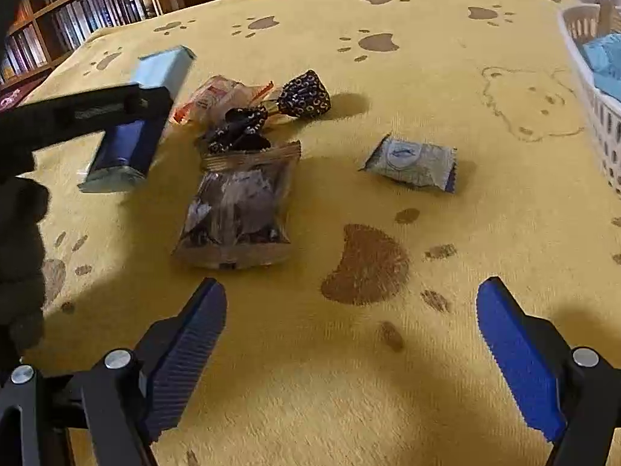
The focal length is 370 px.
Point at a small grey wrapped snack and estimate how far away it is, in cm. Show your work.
Pixel: (411, 162)
Endpoints: (370, 155), (456, 172)
Size in pixels = √((456 - 370)² + (172 - 155)²) = 88 px
True size ≈ 4.8 cm
Depth = focal length × true size / size in pixels = 370 × 4.8 / 88 = 20.2 cm
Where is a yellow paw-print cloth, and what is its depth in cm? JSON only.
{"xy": [411, 393], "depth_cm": 12.5}
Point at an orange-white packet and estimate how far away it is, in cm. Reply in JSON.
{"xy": [212, 99], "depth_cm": 25.3}
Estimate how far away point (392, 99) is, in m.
0.262
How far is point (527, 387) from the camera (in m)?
0.073
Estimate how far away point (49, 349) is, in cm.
14.4
